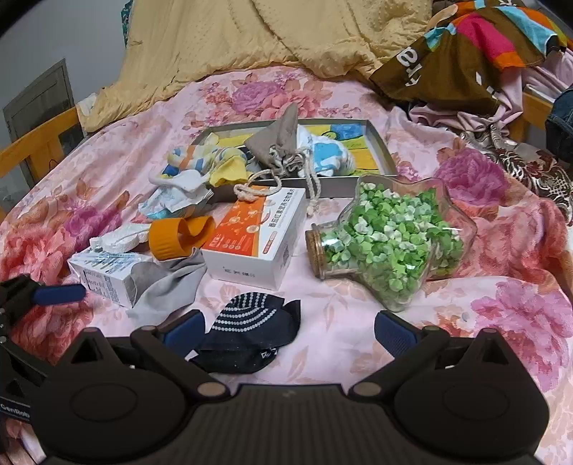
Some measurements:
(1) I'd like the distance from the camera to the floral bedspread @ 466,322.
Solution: 19.7 centimeters
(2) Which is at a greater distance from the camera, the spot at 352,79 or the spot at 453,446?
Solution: the spot at 352,79
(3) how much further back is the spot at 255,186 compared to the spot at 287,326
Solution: 12.9 centimeters
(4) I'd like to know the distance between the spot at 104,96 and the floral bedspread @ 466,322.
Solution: 102.8 centimeters
